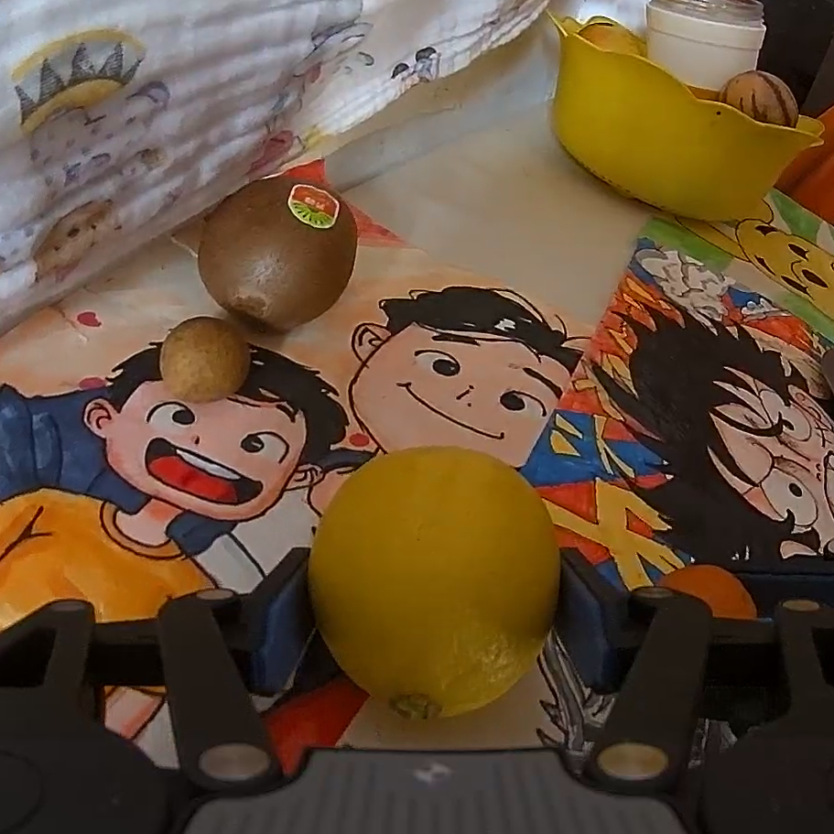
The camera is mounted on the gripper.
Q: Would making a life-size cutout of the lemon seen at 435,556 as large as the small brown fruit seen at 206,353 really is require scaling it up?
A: No.
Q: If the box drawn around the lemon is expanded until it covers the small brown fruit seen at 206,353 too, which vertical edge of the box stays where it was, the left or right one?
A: Right.
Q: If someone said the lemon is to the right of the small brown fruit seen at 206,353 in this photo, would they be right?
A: Yes.
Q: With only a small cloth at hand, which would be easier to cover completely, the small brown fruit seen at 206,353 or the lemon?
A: The small brown fruit.
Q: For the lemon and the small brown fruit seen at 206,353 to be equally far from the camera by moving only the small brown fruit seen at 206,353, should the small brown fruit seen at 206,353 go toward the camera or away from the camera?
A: Toward the camera.
